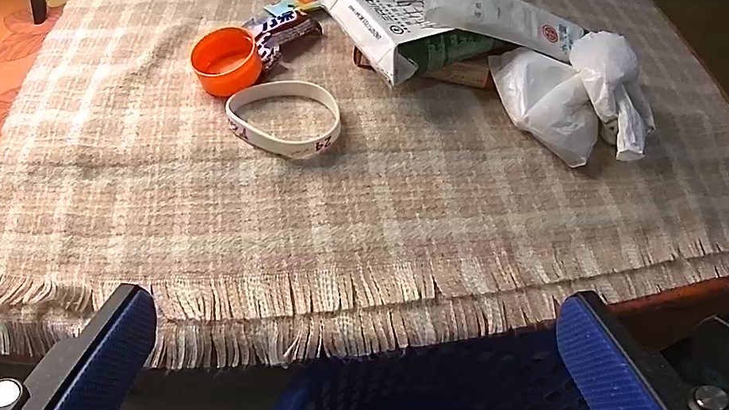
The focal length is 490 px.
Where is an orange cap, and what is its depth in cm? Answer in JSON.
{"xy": [227, 59], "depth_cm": 33.0}
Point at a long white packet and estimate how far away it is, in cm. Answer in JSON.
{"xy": [496, 13], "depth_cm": 31.8}
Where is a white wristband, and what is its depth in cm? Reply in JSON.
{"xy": [282, 120], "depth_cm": 31.0}
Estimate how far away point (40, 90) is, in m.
0.311
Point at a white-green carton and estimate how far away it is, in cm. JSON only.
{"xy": [389, 25], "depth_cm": 30.7}
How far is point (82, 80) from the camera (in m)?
0.318
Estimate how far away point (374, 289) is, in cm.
24.5
